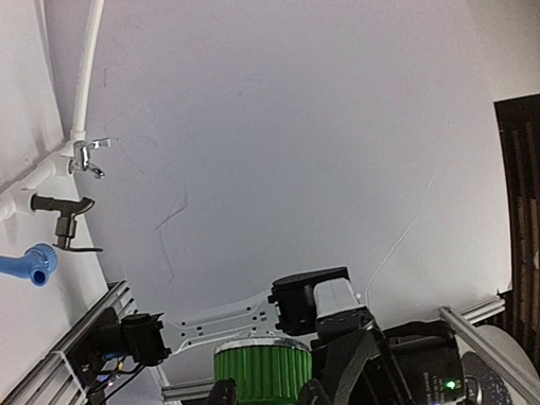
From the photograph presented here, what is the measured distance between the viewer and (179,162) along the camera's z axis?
0.73 meters

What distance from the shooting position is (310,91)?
2.364 ft

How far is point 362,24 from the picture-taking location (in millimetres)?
702

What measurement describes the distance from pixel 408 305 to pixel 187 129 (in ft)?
2.13

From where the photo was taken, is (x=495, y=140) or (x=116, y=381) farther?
(x=495, y=140)

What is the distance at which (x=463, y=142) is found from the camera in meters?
0.75

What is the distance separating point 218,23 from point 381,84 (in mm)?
369

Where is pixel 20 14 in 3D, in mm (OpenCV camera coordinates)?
(-490, -373, 528)

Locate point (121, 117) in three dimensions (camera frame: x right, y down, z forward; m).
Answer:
(-0.315, -0.182, 0.709)

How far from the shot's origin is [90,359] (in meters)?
0.53

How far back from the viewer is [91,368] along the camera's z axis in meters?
0.52

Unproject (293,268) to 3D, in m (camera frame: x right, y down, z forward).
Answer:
(0.051, 0.144, 0.775)

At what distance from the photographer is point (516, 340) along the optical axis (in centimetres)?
264.7

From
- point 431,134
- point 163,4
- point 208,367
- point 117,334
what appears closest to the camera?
point 117,334

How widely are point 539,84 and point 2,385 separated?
1957 mm

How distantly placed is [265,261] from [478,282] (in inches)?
21.78

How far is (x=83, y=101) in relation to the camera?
0.65 meters

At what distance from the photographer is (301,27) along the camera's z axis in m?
0.70

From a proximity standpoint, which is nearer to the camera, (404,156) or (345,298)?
(345,298)

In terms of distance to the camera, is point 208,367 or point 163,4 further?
point 208,367

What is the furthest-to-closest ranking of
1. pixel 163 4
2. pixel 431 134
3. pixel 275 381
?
pixel 431 134 > pixel 163 4 > pixel 275 381

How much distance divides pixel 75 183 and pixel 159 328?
1.275ft

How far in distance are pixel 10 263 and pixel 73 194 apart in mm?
390
